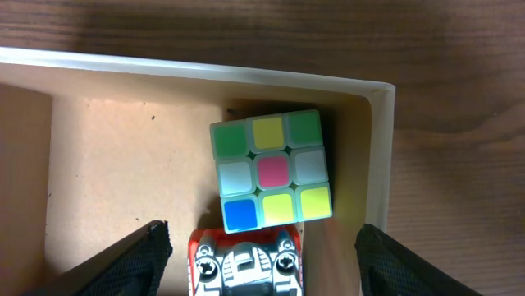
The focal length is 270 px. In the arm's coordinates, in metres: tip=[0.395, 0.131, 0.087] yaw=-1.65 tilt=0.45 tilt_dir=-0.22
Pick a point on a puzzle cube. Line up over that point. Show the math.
Puzzle cube: at (272, 177)
Where the gripper would land: (254, 218)
Gap right in the image ≈ 0.009 m
Gap up in the image ≈ 0.021 m
Image right, in the arm's axes = (cos(yaw), sin(yaw)) = (cos(-1.65), sin(-1.65)) = (-0.079, -0.997)
Image up, in the arm's axes = (-sin(yaw), cos(yaw)) = (0.997, -0.079)
Move = gap right × image right + gap up × image up = 0.009 × (-0.079, -0.997) + 0.021 × (0.997, -0.079) = (0.020, -0.011) m
Goal = tip + move = (0.395, 0.131) + (0.020, -0.011) = (0.415, 0.120) m
Length of the move = √(0.020² + (-0.011)²) = 0.023 m
Already lined up (within 0.02 m)? 0.023 ≥ 0.02, so no
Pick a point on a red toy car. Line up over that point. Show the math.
Red toy car: at (245, 264)
Where the gripper would land: (254, 218)
Gap right in the image ≈ -0.004 m
Gap up in the image ≈ -0.023 m
Image right, in the arm's axes = (cos(yaw), sin(yaw)) = (cos(-1.65), sin(-1.65)) = (-0.079, -0.997)
Image up, in the arm's axes = (-sin(yaw), cos(yaw)) = (0.997, -0.079)
Move = gap right × image right + gap up × image up = -0.004 × (-0.079, -0.997) + (-0.023) × (0.997, -0.079) = (-0.023, 0.006) m
Goal = tip + move = (0.395, 0.131) + (-0.023, 0.006) = (0.372, 0.137) m
Length of the move = √((-0.023)² + 0.006²) = 0.024 m
Already lined up (within 0.02 m)? 0.024 ≥ 0.02, so no
